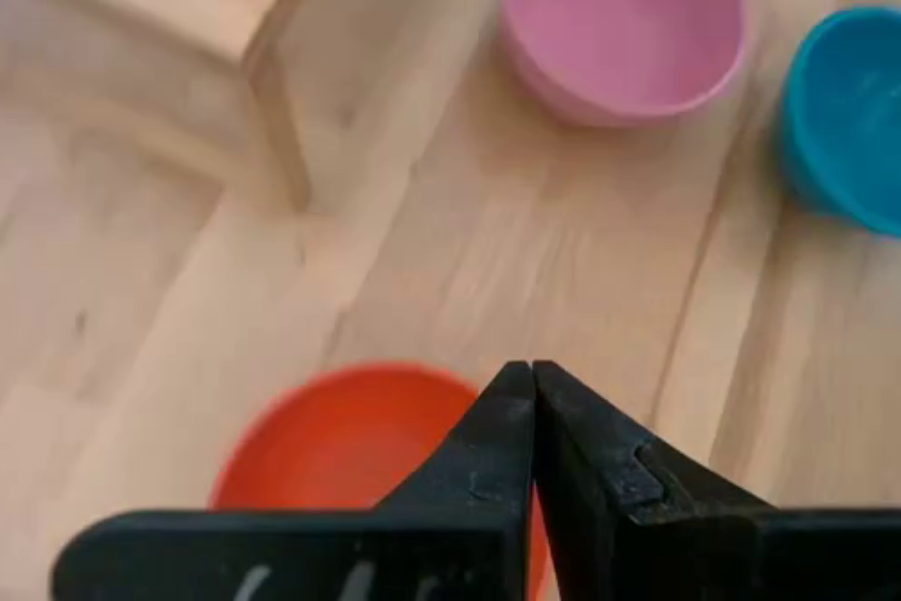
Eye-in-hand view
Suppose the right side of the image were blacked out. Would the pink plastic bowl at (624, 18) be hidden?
yes
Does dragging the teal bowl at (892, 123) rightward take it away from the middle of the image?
yes
